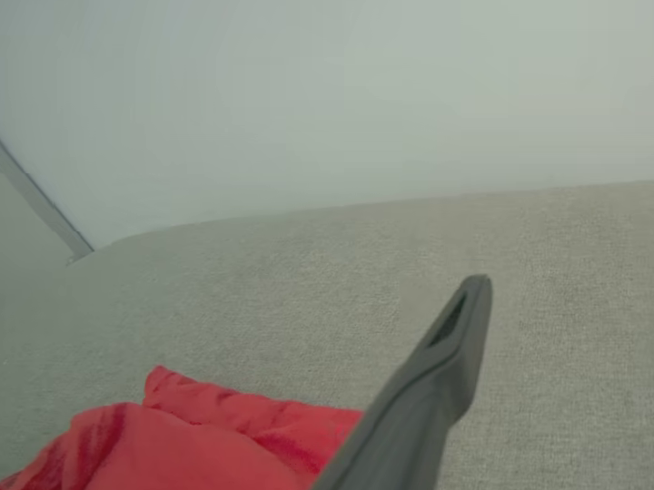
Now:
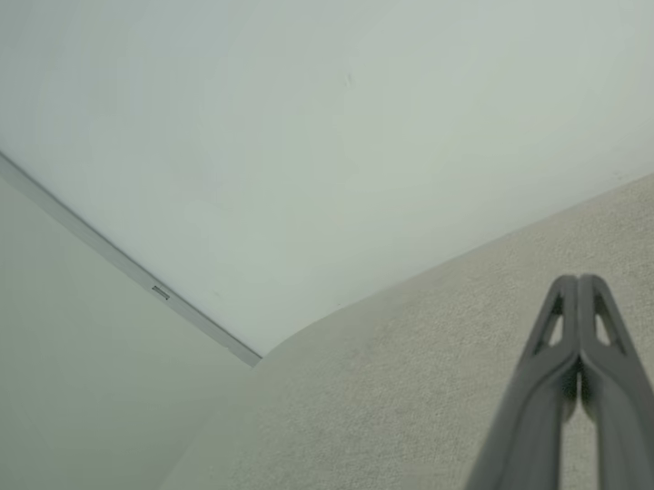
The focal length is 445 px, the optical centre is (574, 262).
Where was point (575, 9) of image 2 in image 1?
[562, 1]
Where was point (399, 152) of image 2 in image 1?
[330, 73]
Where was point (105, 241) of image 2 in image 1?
out of view
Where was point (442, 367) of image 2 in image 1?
[327, 320]
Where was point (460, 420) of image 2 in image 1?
[336, 383]
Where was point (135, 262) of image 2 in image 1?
out of view
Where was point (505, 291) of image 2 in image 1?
[415, 259]
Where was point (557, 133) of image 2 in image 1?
[507, 114]
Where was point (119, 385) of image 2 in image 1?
out of view
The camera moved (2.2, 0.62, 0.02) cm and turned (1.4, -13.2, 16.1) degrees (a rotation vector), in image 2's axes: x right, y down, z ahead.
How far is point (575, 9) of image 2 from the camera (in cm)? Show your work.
Same point in image 1: (562, 1)
Lens distortion: small
Without the rotation = (562, 1) rotated by (-1.4, 13.2, -16.1) degrees = (593, 14)
Shift in x = 593 − 575 = 18 px
Pixels from centre = 593 − 574 = 19 px
Depth = (focal length × move right − pixels from centre × move ahead) / shift = (445 × 2.2 − 19 × 0.02) / 18 = (979 − 0.38) / 18 = 978.62 / 18 = 54.4 cm
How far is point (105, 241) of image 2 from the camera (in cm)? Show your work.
Same point in image 1: out of view, so can't triangulate
Depth ≈ 89.6 cm
